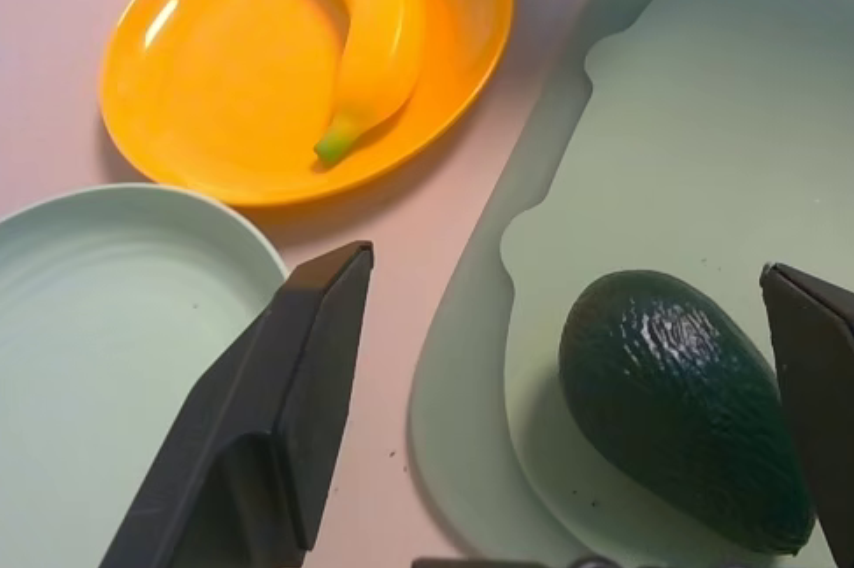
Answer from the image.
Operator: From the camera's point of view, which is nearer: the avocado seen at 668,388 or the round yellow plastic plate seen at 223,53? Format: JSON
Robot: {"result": "avocado"}
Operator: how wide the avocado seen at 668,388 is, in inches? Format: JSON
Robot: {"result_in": 1.9}
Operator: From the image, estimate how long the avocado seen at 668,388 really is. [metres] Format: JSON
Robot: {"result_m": 0.084}
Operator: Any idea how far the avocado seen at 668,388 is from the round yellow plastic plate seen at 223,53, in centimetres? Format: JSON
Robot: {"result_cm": 28.7}
